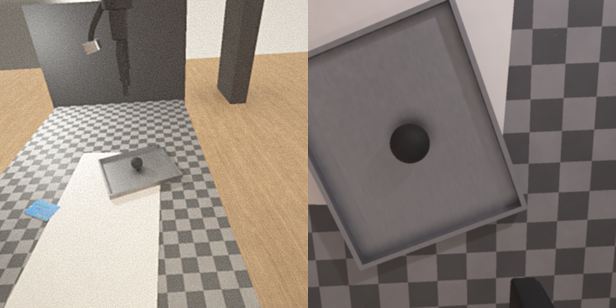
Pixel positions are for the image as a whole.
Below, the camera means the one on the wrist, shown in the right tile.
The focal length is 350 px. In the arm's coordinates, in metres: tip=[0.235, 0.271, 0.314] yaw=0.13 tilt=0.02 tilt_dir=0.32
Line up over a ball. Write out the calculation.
Ball: at (409, 143)
Going straight down, the gripper lands at: (414, 145)
Error right in the picture: about -0.005 m
Error up in the picture: about 0.002 m
Picture right, in the arm's axes = (cos(yaw), sin(yaw)) = (cos(0.13), sin(0.13)) = (0.992, 0.130)
Picture up, in the arm's axes = (-sin(yaw), cos(yaw)) = (-0.130, 0.992)
Move = error right * picture right + error up * picture up = -0.005 * (0.992, 0.130) + 0.002 * (-0.130, 0.992) = (-0.005, 0.001) m
Goal = tip + move = (0.235, 0.271) + (-0.005, 0.001) = (0.230, 0.272) m
Distance to move = sqrt((-0.005)^2 + 0.001^2) = 0.005 m
Lined up before moving (within 0.02 m)? 0.005 < 0.02, so yes
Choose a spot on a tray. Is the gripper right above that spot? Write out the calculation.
Tray: at (384, 93)
Going straight down, the gripper lands at: (414, 145)
Error right in the picture: about -0.030 m
Error up in the picture: about 0.045 m
Picture right, in the arm's axes = (cos(yaw), sin(yaw)) = (cos(0.13), sin(0.13)) = (0.992, 0.130)
Picture up, in the arm's axes = (-sin(yaw), cos(yaw)) = (-0.130, 0.992)
Move = error right * picture right + error up * picture up = -0.030 * (0.992, 0.130) + 0.045 * (-0.130, 0.992) = (-0.036, 0.041) m
Goal = tip + move = (0.235, 0.271) + (-0.036, 0.041) = (0.199, 0.312) m
Distance to move = sqrt((-0.036)^2 + 0.041^2) = 0.055 m
Lined up (within 0.02 m)? 0.055 >= 0.02, so no
